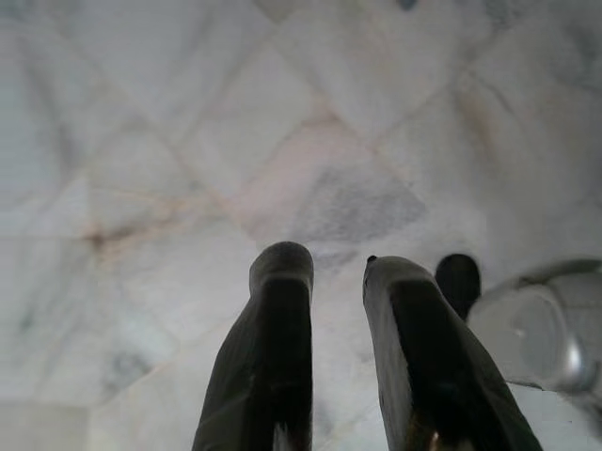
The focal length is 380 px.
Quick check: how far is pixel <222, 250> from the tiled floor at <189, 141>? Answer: 20.1 cm.
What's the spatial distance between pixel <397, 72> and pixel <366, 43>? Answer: 7.2 cm.
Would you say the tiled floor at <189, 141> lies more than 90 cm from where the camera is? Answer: No.
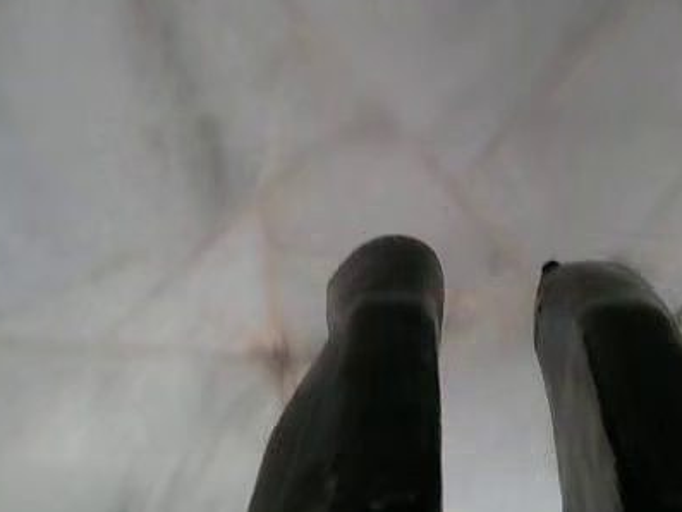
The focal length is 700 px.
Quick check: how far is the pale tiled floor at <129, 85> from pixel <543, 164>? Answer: 37.9 cm.
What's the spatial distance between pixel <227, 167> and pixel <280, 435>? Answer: 57.9 cm.
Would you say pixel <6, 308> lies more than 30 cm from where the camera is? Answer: Yes.
